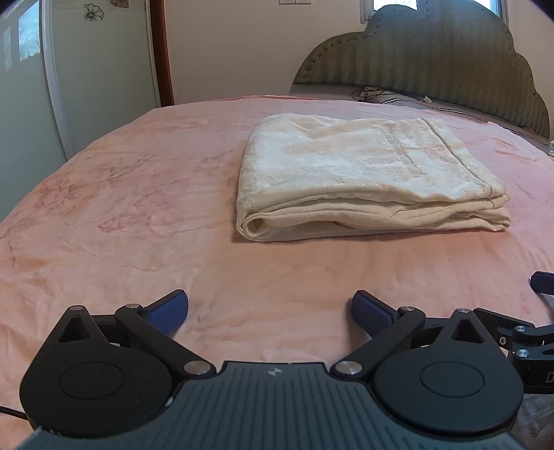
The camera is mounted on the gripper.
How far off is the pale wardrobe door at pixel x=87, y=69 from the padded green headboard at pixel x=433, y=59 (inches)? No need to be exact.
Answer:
67
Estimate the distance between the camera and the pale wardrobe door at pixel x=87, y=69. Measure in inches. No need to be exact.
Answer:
26
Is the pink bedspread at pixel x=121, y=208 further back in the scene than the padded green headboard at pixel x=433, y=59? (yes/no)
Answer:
no
